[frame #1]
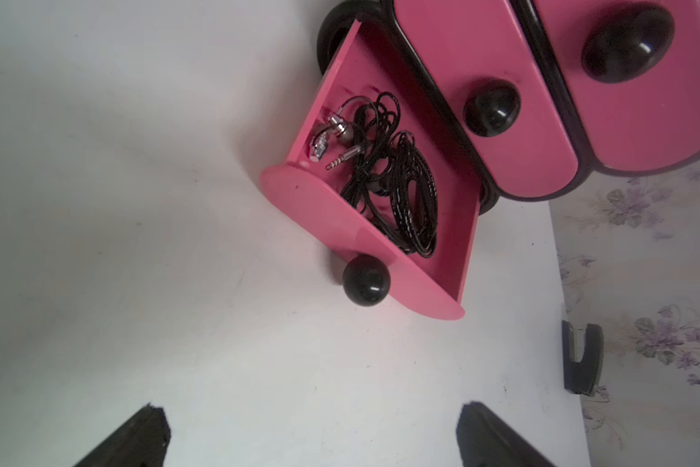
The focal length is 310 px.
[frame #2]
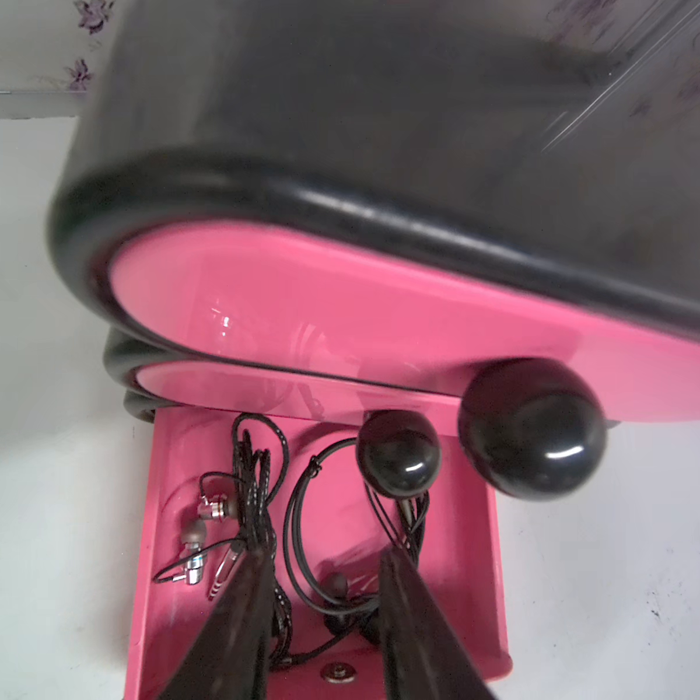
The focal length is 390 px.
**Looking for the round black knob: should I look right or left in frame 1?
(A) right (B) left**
A

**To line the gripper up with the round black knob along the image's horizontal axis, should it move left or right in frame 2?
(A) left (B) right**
B

